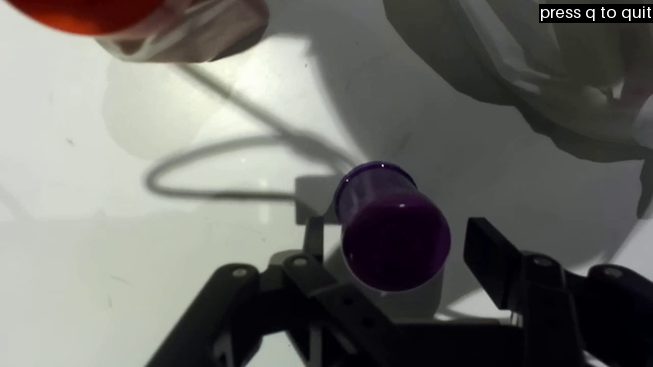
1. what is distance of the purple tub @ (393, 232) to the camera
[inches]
5.8 in
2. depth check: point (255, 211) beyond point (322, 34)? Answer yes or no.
yes
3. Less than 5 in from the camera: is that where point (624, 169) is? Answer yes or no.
no
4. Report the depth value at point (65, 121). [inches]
7.3 in
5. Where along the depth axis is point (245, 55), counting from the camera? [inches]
7.0 in
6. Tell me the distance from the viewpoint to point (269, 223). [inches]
8.1 in
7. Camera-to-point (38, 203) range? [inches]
7.8 in
